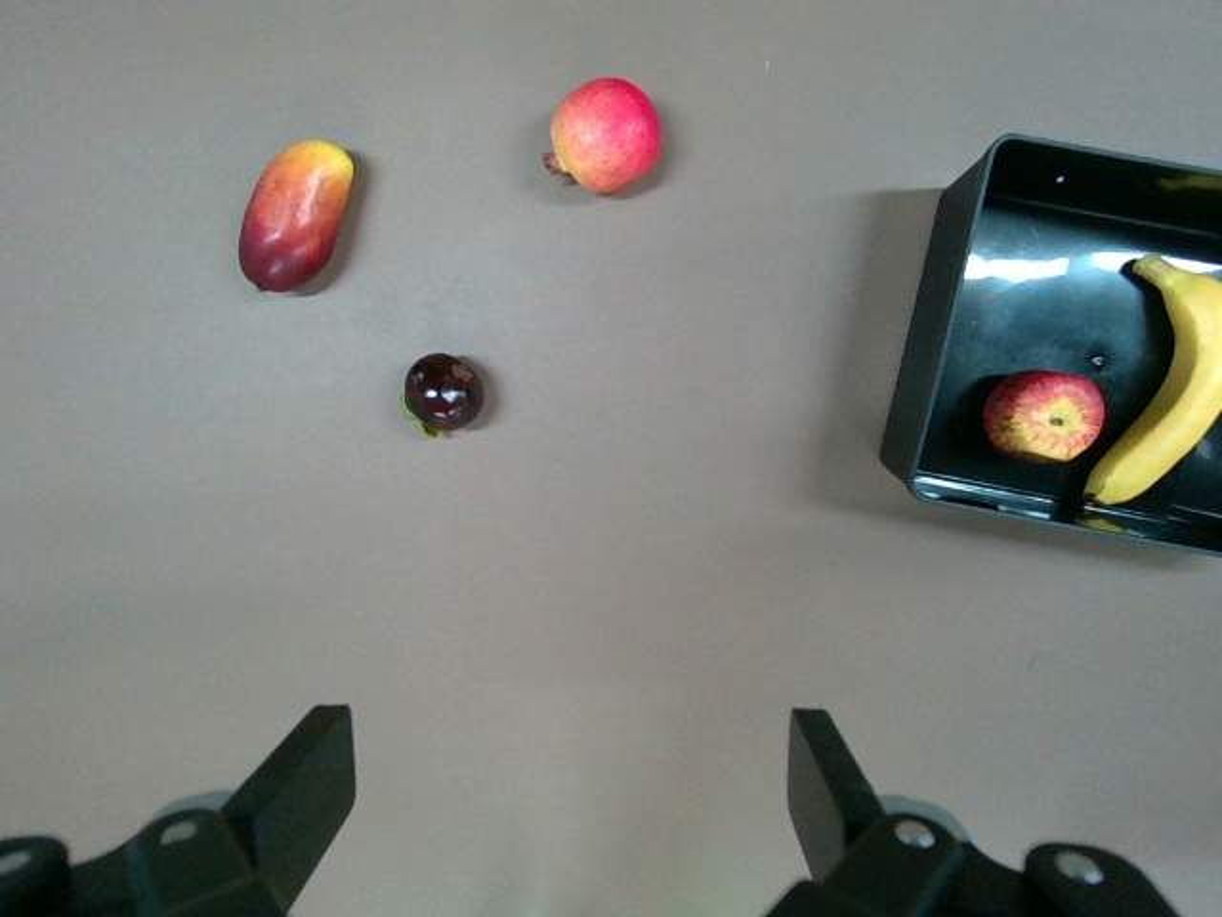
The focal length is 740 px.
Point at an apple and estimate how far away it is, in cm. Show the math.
Pixel: (1043, 417)
Endpoints: (1044, 371), (1044, 461)
Size in the image = 461 - 371 = 90 px
Real size: about 6.4 cm
Distance = focal length * real size / size in the image = 740 * 6.4 / 90 = 52.6 cm
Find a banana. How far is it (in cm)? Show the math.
Pixel: (1175, 411)
Endpoints: (1144, 492), (1191, 272)
Size in the image = sqrt((1191 - 1144)^2 + (492 - 272)^2) = 225 px
Real size: about 16.7 cm
Distance = focal length * real size / size in the image = 740 * 16.7 / 225 = 54.9 cm
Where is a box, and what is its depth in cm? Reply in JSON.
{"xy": [930, 325], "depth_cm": 52.8}
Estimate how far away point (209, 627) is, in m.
0.65
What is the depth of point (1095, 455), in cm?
59.1
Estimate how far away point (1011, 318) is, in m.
0.58
